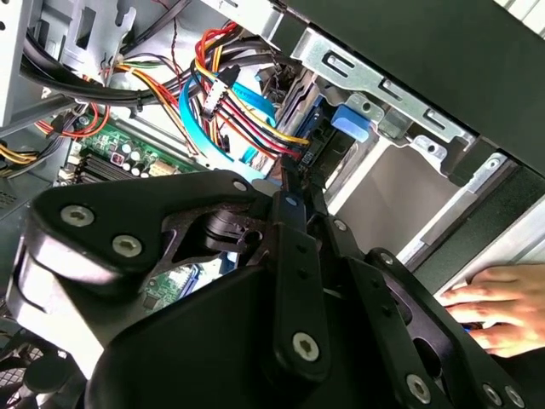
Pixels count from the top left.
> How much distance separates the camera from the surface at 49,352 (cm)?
33.8 cm.
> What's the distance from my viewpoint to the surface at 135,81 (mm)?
288 mm.
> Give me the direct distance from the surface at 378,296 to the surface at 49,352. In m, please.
0.376 m.
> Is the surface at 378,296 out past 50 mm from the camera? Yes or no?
Yes.
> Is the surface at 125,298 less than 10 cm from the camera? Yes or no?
Yes.
